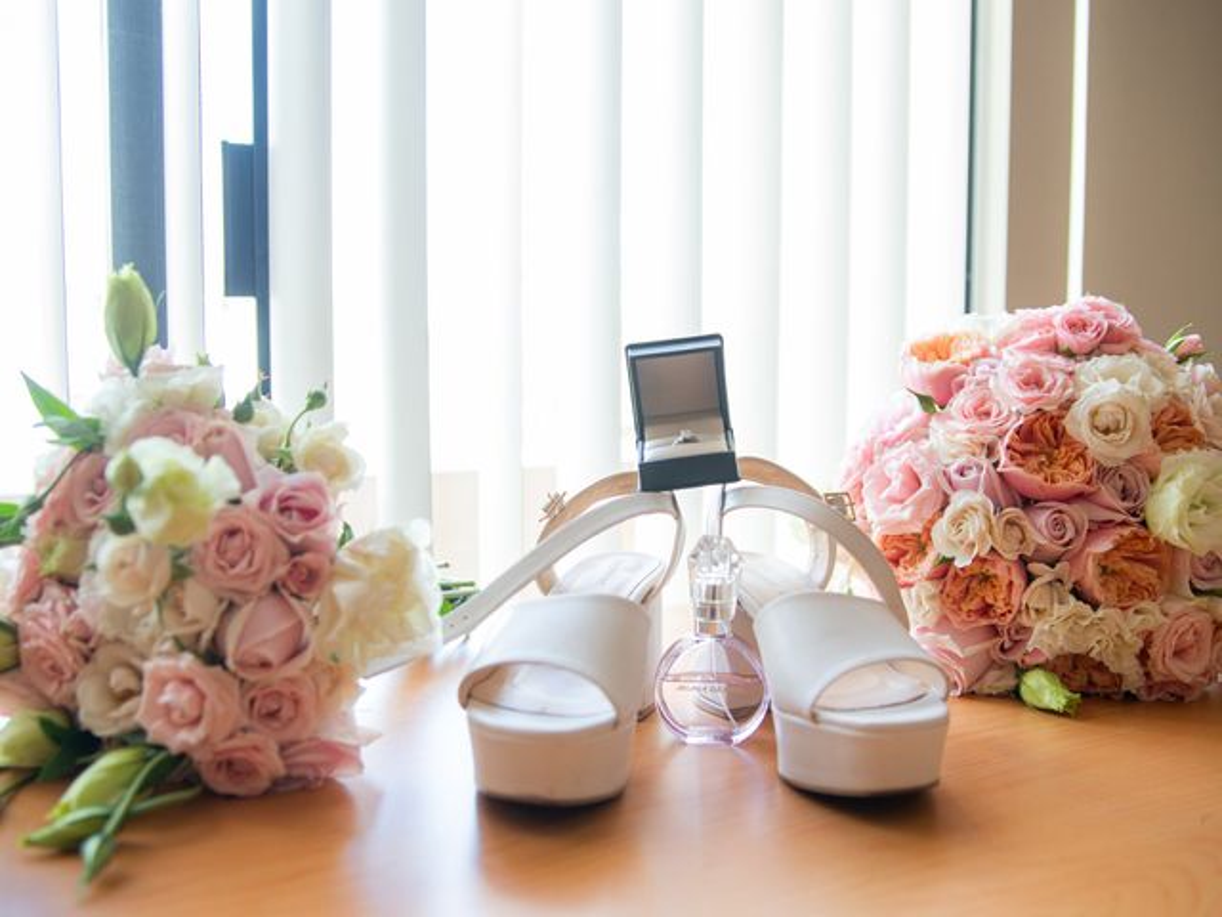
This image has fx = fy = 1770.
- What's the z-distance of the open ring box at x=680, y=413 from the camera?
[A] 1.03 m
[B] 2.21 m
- A
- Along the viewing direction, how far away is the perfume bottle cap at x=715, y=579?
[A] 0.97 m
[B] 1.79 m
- A
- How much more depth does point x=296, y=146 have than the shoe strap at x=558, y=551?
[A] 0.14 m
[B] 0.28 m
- B
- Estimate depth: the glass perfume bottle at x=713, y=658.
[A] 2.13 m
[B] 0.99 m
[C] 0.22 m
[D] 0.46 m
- B
